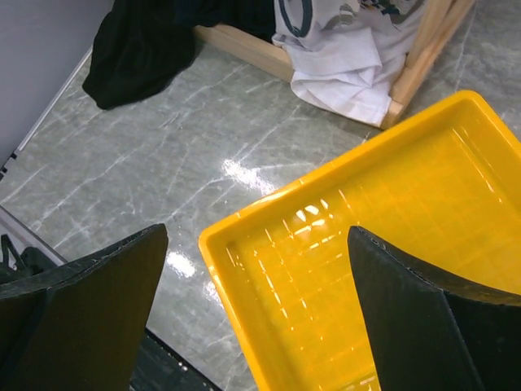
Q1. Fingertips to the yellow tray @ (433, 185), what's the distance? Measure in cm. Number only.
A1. 33.6

